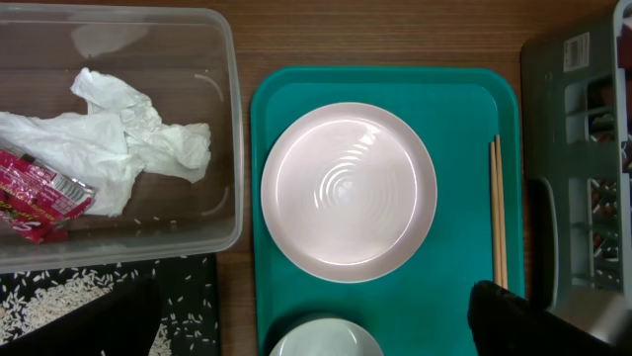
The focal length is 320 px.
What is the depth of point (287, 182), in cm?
33.5
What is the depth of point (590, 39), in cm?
30.8
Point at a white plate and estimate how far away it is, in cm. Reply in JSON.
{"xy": [350, 179], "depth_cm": 34.8}
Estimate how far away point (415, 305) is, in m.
0.363
